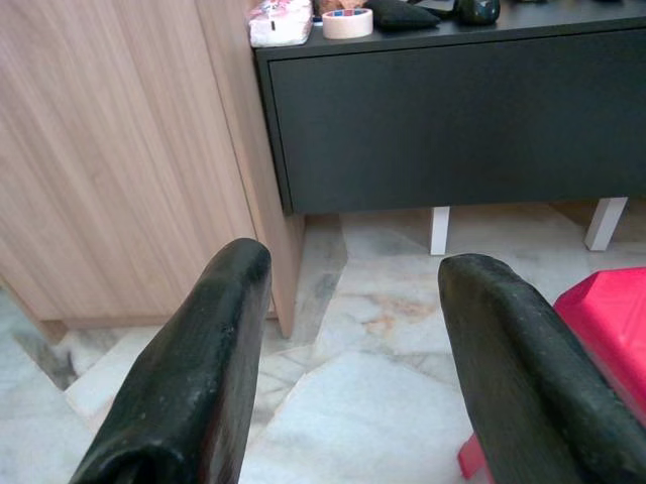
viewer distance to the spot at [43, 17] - 21 inches.
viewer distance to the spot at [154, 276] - 32 inches.
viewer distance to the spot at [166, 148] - 25 inches.
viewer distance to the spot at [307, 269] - 43 inches.
